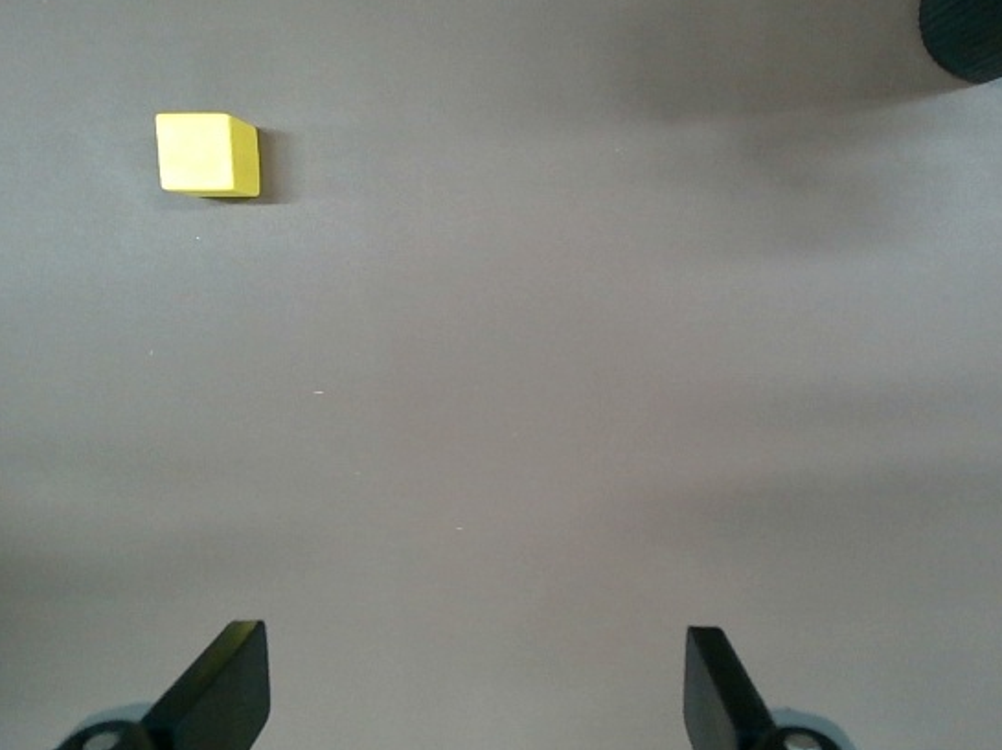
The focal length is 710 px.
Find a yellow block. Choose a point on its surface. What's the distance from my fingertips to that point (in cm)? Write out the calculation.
Where the fingertips would meet: at (483, 644), depth ≈ 16.4 cm
Yellow block: at (206, 151), depth ≈ 46.5 cm
Ahead = object depth − fingertip depth = 46.5 − 16.4 = 30.1 cm
Right of the fingertips ≈ -20.2 cm
Down from the fingertips ≈ -21.3 cm
Total distance = √(ahead² + right² + down²) = √(30.1² + (-20.2)² + (-21.3)²) = 42.0 cm
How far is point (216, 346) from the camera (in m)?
0.540
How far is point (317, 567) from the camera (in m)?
0.572
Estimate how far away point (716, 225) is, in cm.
52.0
